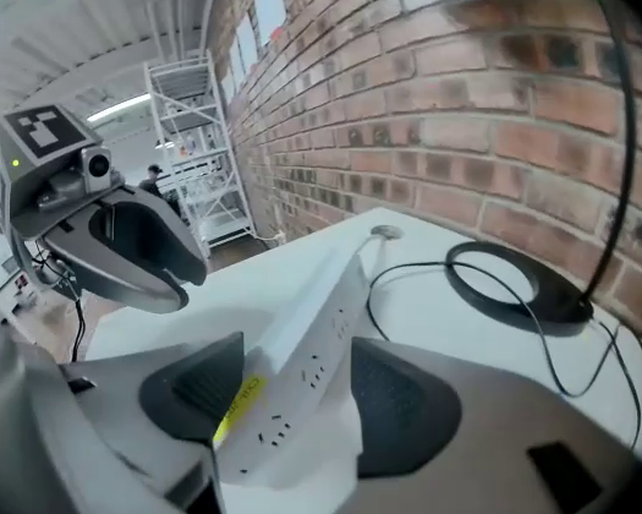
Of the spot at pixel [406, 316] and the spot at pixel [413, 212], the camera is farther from the spot at pixel [413, 212].
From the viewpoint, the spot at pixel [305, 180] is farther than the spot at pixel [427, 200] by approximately 13.5 inches.
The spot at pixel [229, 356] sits 3.1 inches from the camera.
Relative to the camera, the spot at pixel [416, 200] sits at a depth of 13.5 inches.
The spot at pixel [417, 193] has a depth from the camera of 13.2 inches.
